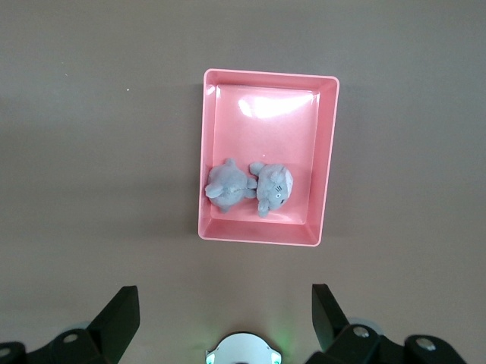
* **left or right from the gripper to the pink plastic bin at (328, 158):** right
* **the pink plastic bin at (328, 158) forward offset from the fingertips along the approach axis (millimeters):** 389
